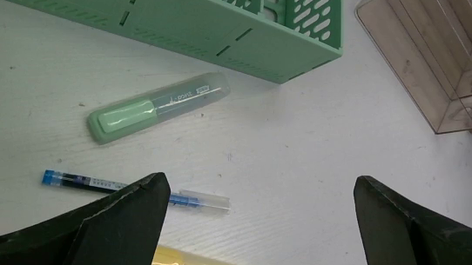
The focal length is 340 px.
The way the green highlighter at (128, 116) must go, vertically in the frame, to land at the blue pen at (188, 199) is down.
With respect to the green highlighter at (128, 116), the fingertips show up on the right side of the frame.
The correct sideways move for the gripper to avoid the blue pen at (188, 199) is to the right.
